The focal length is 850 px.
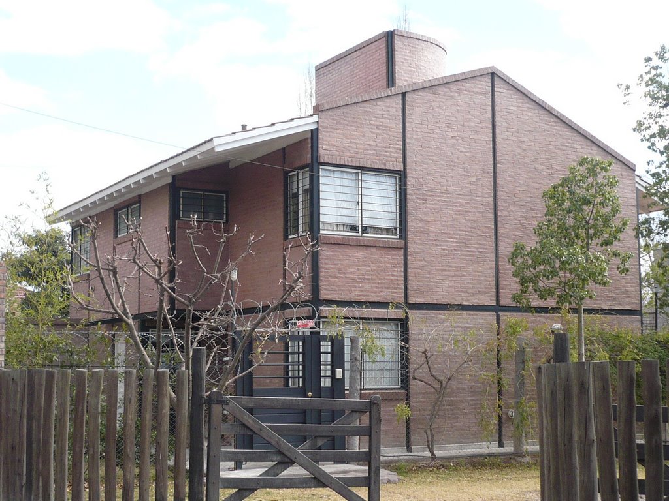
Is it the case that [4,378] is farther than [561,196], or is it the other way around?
[561,196]

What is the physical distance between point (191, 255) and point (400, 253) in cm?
529

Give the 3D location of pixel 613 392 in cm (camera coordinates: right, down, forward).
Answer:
(601, 306, 1838)

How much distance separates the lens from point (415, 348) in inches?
671

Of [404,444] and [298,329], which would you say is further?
[404,444]

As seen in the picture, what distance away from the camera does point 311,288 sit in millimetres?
16312

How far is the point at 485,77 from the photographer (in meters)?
19.0

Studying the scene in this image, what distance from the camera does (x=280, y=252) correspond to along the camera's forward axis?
17547mm

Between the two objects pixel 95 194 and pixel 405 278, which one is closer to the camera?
pixel 405 278

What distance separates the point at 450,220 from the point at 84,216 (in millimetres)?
11618

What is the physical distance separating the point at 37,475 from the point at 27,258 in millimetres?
9848

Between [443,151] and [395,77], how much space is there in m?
2.39

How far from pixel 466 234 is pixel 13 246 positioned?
9.53m

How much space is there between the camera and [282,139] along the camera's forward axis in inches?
671

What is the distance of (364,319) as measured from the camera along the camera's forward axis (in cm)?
1680

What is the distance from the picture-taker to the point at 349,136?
666 inches

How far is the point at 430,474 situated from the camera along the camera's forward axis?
14.5 metres

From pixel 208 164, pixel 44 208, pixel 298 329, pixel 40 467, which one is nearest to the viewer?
pixel 40 467

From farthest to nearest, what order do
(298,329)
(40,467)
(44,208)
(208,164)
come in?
1. (208,164)
2. (44,208)
3. (298,329)
4. (40,467)

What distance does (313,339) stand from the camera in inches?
548

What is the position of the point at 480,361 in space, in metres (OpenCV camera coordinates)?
(3.03, 2.31, 17.70)

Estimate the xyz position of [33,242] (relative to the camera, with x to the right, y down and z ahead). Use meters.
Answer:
(-5.55, -0.14, 15.73)

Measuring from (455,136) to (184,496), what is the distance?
12.7 meters
